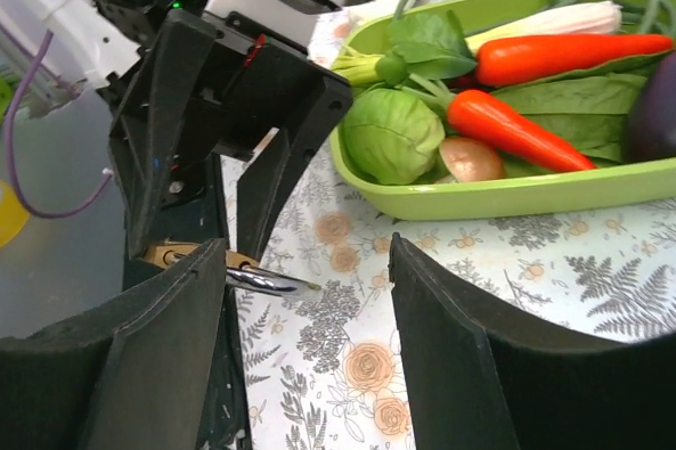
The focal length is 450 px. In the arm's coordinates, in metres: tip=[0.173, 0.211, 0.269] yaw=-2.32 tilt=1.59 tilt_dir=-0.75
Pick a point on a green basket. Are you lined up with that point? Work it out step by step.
Green basket: at (628, 183)
Going straight down, the gripper lands at: (401, 430)
Error right in the image ≈ 0.201 m
Error up in the image ≈ 0.144 m
Image right, in the arm's axes = (cos(yaw), sin(yaw)) = (cos(-2.32), sin(-2.32)) = (-0.681, -0.732)
Image up, in the arm's axes = (-sin(yaw), cos(yaw)) = (0.732, -0.681)
Move = error right · image right + error up · image up = 0.201 · (-0.681, -0.732) + 0.144 · (0.732, -0.681) = (-0.031, -0.245) m
New position = tip + move = (0.173, 0.211) + (-0.031, -0.245) = (0.142, -0.034) m
Distance to move = √((-0.031)² + (-0.245)²) = 0.247 m
Lined up (within 0.02 m)? 0.247 ≥ 0.02, so no
